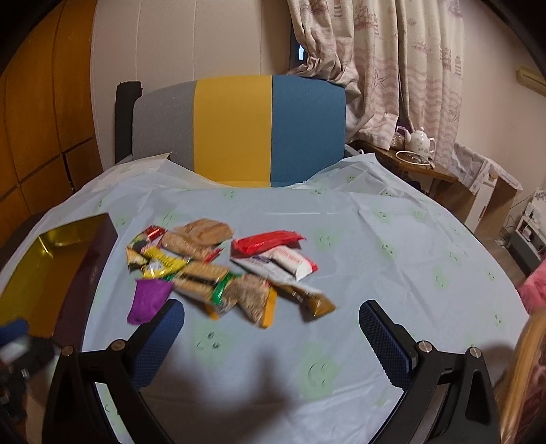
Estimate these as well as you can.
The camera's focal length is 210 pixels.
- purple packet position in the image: [148, 299]
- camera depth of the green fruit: Can't see any green fruit
